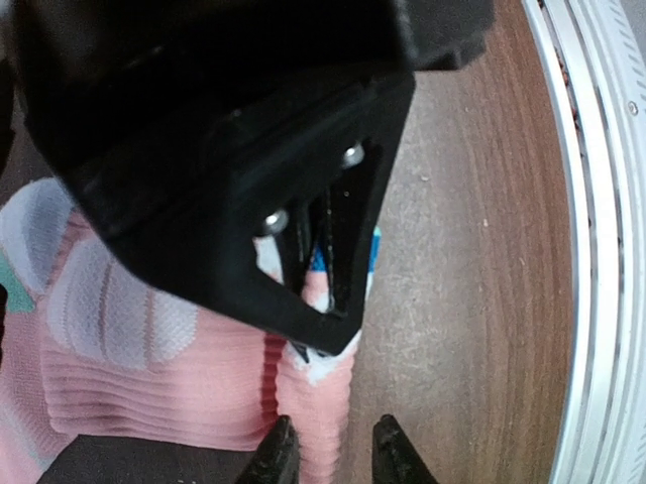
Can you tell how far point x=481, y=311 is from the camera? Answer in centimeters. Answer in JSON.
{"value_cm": 13.4}

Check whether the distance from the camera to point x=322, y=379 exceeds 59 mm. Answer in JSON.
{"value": true}

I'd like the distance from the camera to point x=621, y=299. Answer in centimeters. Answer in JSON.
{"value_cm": 15.0}

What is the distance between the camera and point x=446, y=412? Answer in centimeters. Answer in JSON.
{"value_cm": 13.2}

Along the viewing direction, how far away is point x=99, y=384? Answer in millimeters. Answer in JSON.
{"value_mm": 91}

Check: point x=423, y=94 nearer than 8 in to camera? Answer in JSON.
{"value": true}

